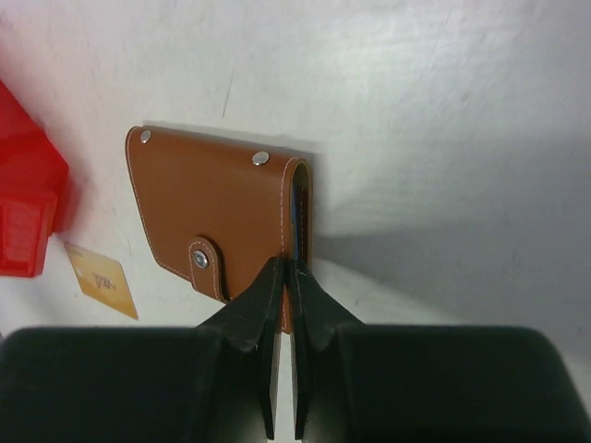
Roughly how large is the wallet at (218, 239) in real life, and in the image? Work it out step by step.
True span ≈ 7.9 cm
Endpoints: (218, 137), (218, 300)
Span in the image = 300 − 137 = 163 px
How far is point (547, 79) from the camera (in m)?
0.09
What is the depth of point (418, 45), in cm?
10.4
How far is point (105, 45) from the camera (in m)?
0.18
